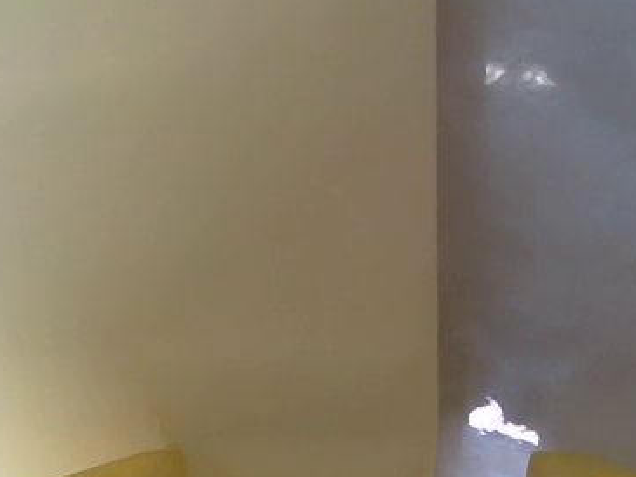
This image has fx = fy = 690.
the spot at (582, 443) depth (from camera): 0.097 meters
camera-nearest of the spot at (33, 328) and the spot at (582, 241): the spot at (582, 241)
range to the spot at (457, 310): 0.100 meters
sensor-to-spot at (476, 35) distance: 0.089 meters
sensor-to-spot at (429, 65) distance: 0.090 meters
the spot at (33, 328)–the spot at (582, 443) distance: 0.086 meters
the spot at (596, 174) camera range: 0.087 meters
